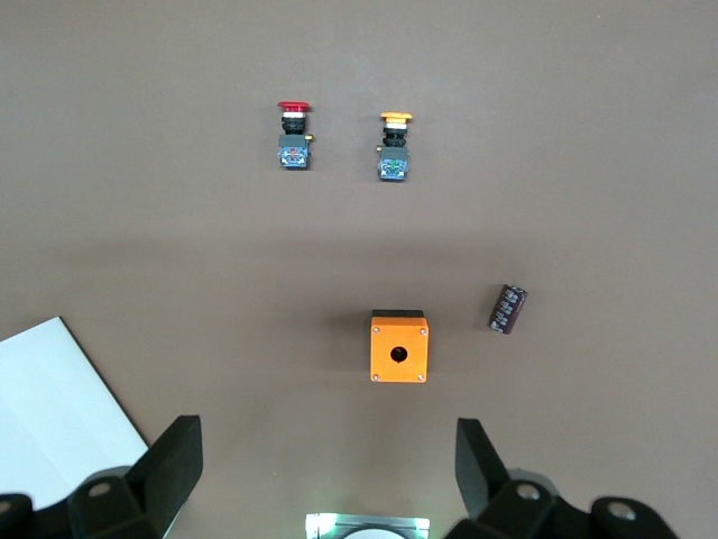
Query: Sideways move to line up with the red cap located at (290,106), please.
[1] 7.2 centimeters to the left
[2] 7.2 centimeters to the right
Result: 1
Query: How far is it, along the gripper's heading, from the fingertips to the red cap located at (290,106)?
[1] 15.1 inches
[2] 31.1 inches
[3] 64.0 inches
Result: 1
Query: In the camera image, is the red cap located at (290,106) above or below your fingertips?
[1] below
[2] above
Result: 2
